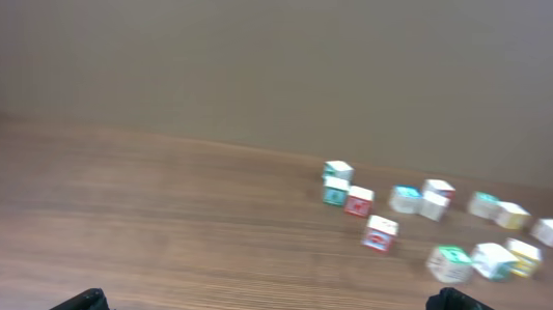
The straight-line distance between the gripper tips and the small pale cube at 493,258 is 15.4 in.
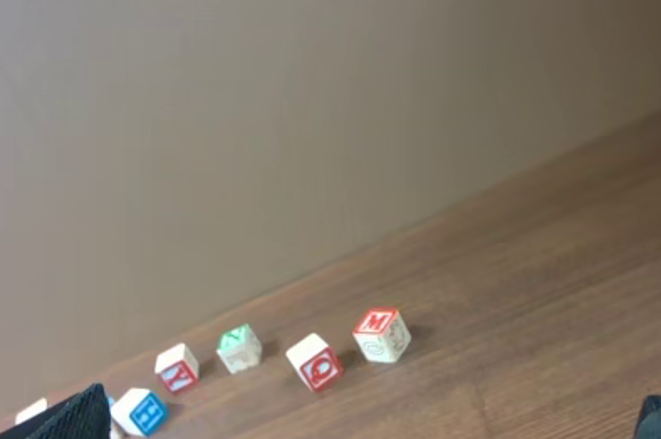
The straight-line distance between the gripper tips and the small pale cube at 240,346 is 16.8 in.
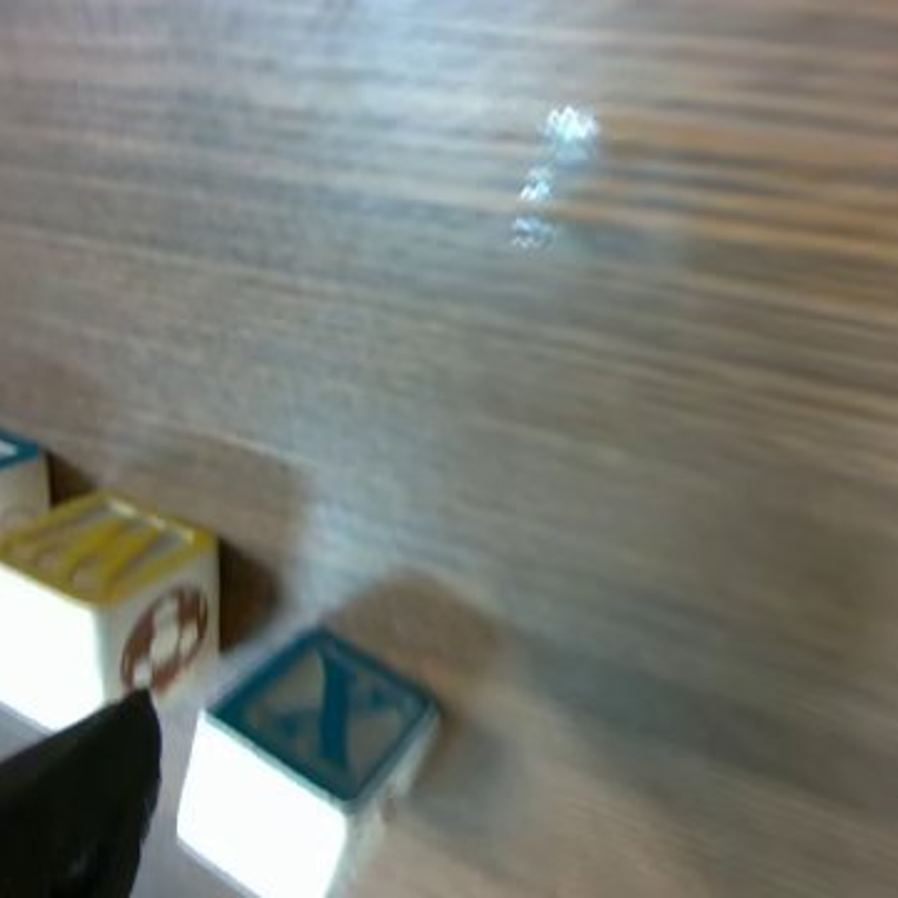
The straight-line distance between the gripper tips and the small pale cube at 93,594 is 3.3 in.
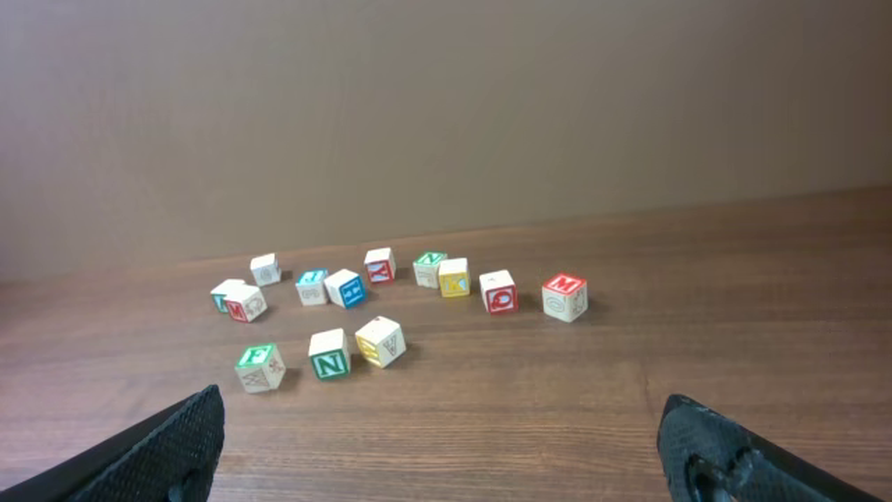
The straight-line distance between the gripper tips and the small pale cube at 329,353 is 12.3 in.
